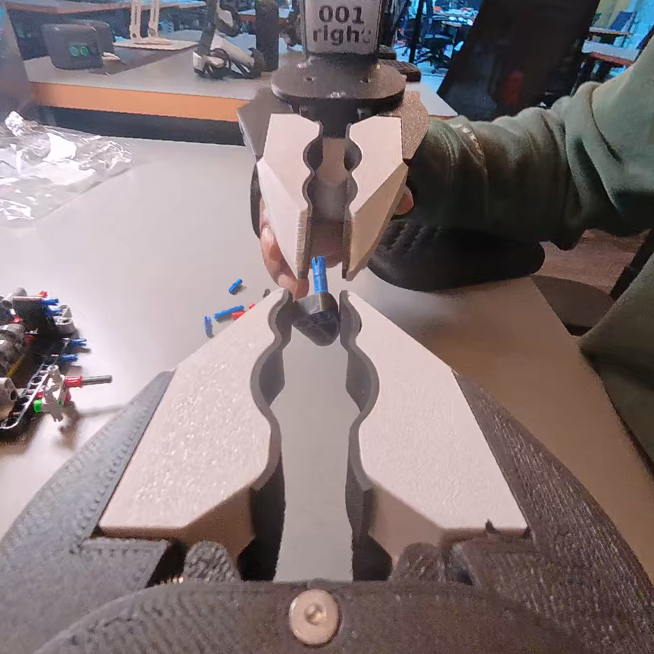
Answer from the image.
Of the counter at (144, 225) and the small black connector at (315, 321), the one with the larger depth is the counter.
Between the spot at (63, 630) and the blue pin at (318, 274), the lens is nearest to the spot at (63, 630).
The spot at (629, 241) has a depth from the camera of 230 cm.
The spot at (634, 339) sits 26 cm from the camera.
